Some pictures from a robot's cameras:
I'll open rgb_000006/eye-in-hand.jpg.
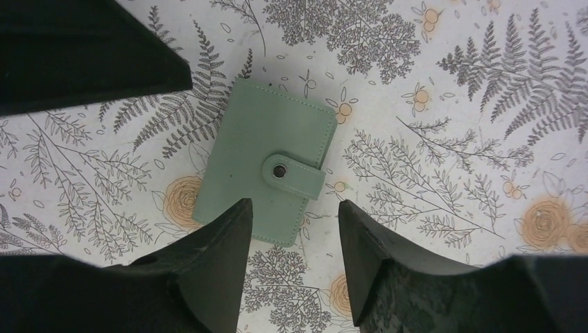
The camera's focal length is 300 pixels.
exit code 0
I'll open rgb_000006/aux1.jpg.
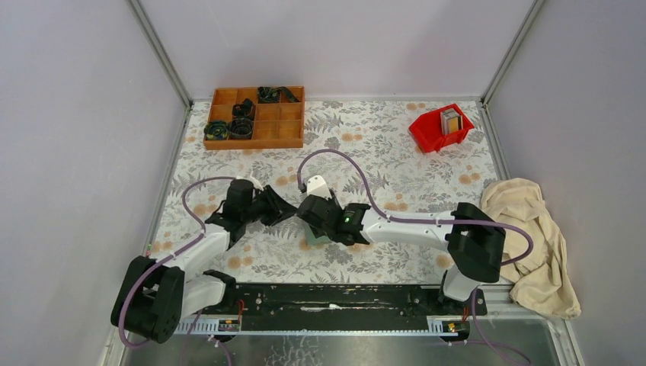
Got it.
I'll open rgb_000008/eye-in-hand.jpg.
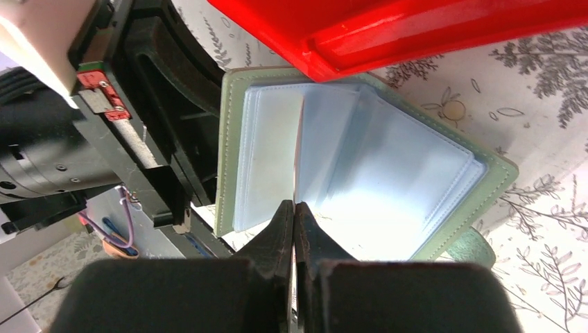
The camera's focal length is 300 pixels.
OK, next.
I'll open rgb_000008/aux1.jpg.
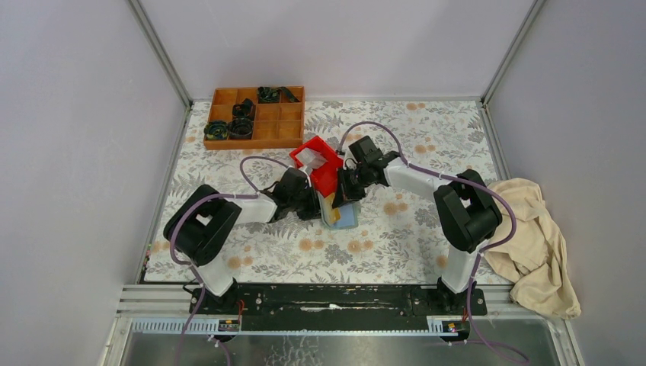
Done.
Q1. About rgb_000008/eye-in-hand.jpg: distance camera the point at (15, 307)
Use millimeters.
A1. 1773 mm

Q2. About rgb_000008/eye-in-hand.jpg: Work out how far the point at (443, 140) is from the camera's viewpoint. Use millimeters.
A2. 150 mm

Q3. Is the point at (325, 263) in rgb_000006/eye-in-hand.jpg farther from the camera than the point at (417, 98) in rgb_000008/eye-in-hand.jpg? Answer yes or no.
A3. Yes

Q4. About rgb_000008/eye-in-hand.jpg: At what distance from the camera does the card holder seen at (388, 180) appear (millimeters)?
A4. 181 mm

